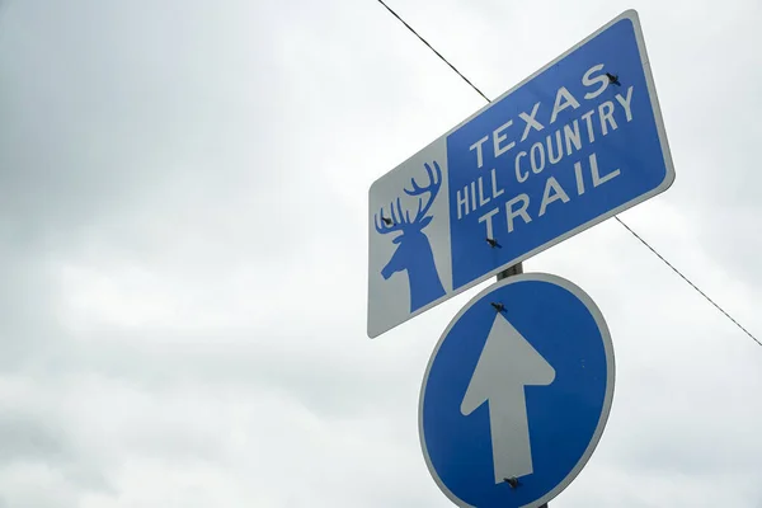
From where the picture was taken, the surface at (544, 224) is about 8 ft away.
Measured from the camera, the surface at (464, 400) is 8 ft away.
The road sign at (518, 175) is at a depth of 8 ft.
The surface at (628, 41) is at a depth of 8 ft.
